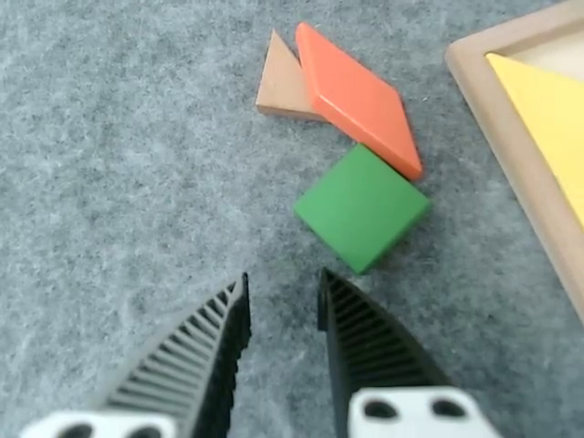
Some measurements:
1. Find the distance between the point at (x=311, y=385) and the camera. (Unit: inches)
Roughly 5.5 inches from the viewpoint.
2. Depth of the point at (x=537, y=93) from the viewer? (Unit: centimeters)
Looks like 14.1 centimeters.
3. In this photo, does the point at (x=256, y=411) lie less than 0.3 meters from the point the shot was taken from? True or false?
True.
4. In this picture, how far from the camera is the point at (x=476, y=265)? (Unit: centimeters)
I'd estimate 13.9 centimeters.
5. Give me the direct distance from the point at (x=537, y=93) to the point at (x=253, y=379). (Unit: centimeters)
approx 13.7 centimeters
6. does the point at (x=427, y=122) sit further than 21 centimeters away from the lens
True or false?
False.
